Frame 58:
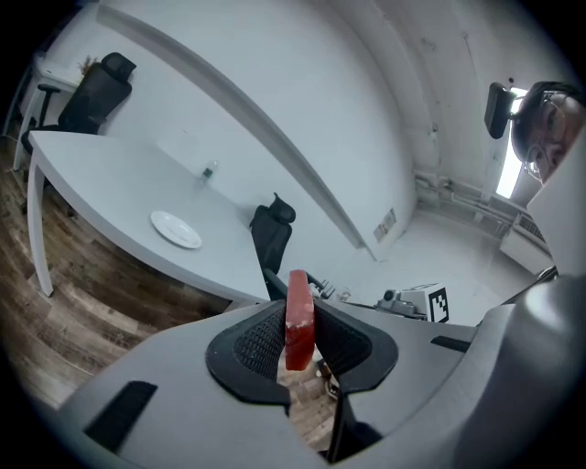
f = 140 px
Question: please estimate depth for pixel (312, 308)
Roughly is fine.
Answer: 90 mm

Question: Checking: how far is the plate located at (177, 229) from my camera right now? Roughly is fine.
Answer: 342 mm

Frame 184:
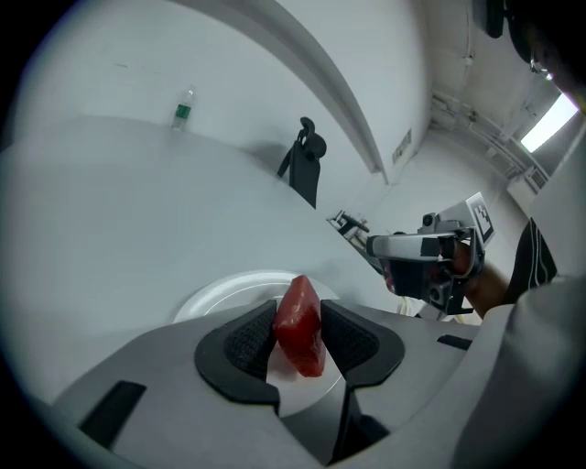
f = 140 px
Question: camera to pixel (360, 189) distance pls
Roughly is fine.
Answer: 2025 mm

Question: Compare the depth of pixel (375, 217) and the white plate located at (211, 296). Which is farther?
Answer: Pixel (375, 217)

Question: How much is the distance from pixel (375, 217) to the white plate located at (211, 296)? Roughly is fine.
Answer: 2755 mm

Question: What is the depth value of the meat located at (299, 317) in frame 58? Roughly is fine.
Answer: 83 mm

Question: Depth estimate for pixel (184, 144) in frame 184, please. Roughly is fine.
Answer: 333 mm

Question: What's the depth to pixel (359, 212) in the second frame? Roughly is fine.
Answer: 2373 mm

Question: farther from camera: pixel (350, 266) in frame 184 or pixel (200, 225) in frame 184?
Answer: Pixel (350, 266) in frame 184

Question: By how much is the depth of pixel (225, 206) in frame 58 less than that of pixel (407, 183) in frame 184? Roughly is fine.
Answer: 1075 mm

